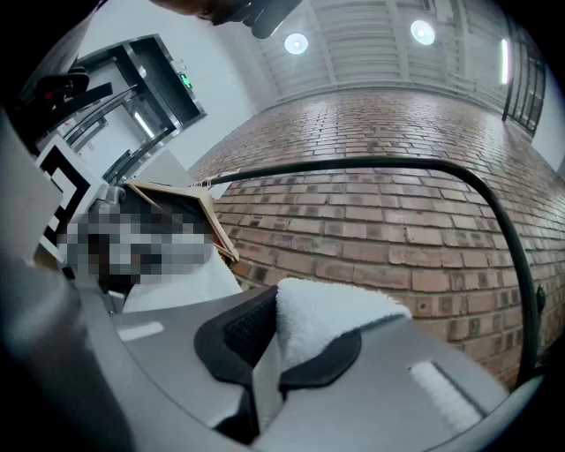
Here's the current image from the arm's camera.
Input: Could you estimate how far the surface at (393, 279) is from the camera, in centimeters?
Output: 24.3 centimeters
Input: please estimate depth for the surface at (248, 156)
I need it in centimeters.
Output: 96.1 centimeters
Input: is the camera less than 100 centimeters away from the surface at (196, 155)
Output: no
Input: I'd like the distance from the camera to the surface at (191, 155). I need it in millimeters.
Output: 1830 millimeters
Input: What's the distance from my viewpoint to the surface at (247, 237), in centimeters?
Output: 47.1 centimeters
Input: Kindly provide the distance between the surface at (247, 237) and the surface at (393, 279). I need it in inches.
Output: 17.8 inches
